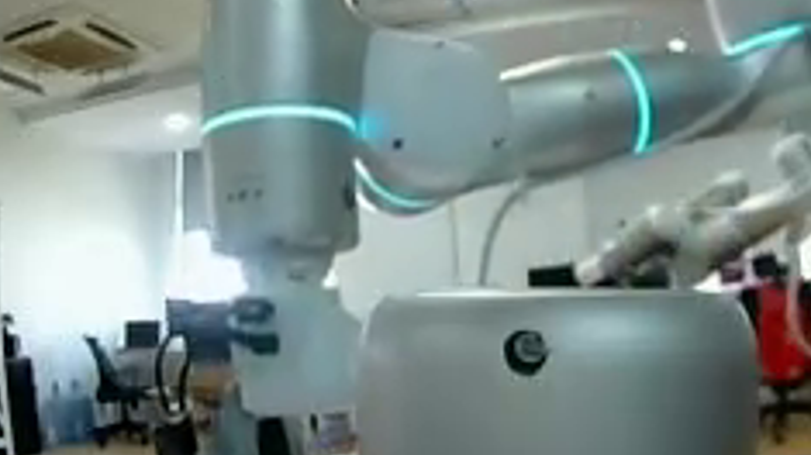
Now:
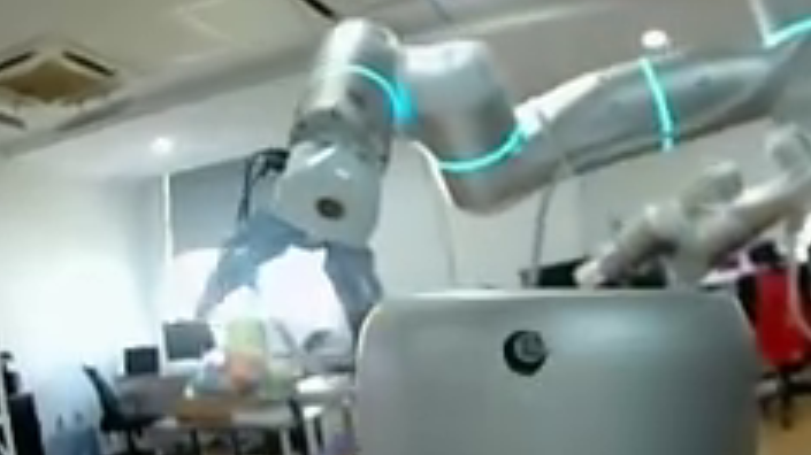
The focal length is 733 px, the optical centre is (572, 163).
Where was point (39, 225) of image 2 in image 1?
[51, 192]
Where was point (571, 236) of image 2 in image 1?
[576, 236]
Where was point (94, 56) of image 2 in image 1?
[116, 28]
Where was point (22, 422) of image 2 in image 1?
[18, 384]
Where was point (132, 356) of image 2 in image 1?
[133, 329]
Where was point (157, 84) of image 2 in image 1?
[174, 60]
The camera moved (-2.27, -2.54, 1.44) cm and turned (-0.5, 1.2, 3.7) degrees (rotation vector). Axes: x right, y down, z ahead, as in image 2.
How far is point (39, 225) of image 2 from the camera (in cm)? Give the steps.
Match in image 1: (51, 192)
Lens distortion: too large to triangulate
Depth by eye ≈ 449.6 cm
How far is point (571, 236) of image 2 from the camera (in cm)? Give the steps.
Match in image 1: (576, 236)
Lens distortion: small
Without the rotation = (576, 236) rotated by (0.5, -1.2, -3.7) degrees = (565, 230)
Parallax in x = 565 - 571 = -6 px, too small to triangulate
Depth by eye ≈ 515.3 cm
